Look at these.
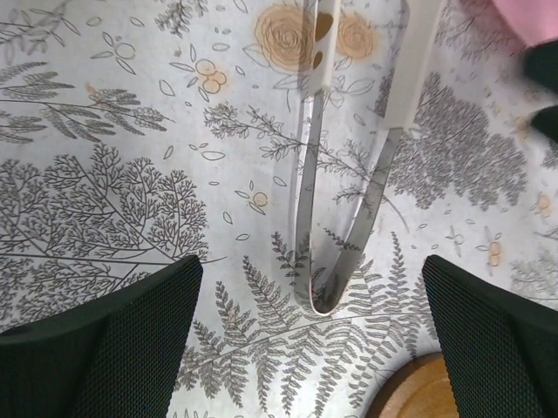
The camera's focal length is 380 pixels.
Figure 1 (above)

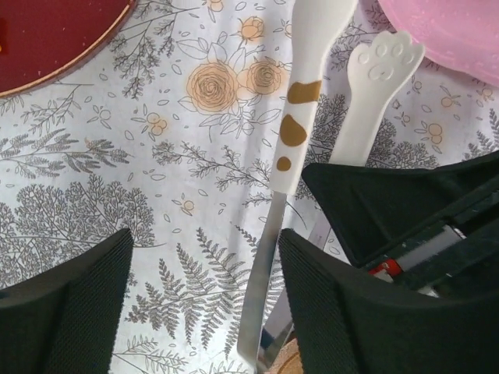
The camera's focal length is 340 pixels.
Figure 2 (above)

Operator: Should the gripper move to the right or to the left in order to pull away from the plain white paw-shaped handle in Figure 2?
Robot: Left.
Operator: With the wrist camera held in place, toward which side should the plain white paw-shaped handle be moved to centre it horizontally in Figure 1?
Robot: Left.
